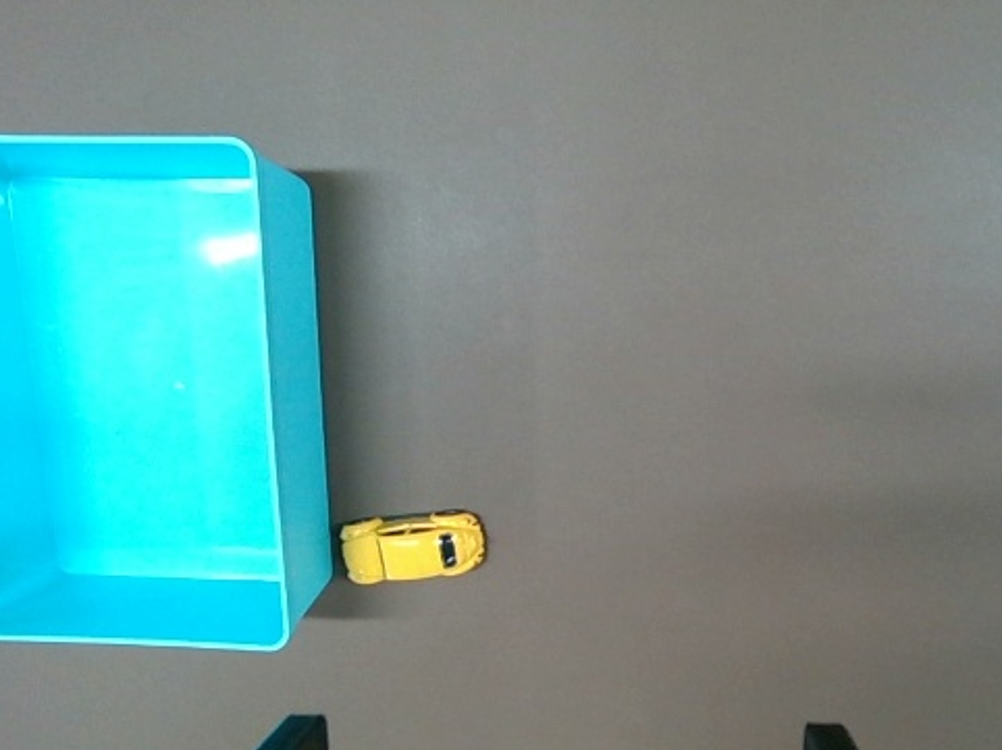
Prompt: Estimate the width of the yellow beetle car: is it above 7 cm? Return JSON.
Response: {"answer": false}

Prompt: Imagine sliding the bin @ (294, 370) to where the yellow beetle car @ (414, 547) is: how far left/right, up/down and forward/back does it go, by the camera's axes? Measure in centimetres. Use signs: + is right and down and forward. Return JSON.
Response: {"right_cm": 7.0, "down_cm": 12.3, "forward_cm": 4.6}

